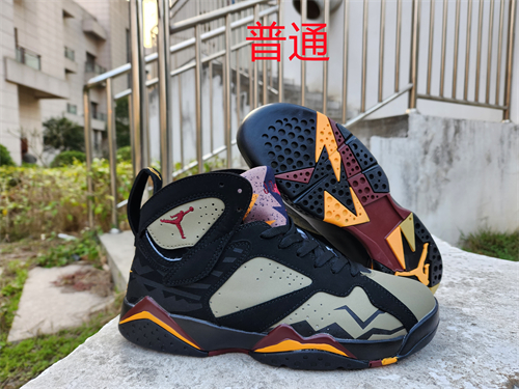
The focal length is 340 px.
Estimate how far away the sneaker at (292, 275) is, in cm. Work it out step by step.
Opposite edges: (130, 267), (438, 304)
Real size across the view: about 28.8 cm
Size in pixels = sqrt((438 - 130)^2 + (304 - 267)^2) = 310 px
Distance from the camera = focal length * real size / size in pixels = 340 * 28.8 / 310 = 31.6 cm
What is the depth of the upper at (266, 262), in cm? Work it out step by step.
Opposite edges: (125, 295), (420, 300)
Real size across the view: about 27.5 cm
Size in pixels = sqrt((420 - 125)^2 + (300 - 295)^2) = 295 px
Distance from the camera = focal length * real size / size in pixels = 340 * 27.5 / 295 = 31.7 cm
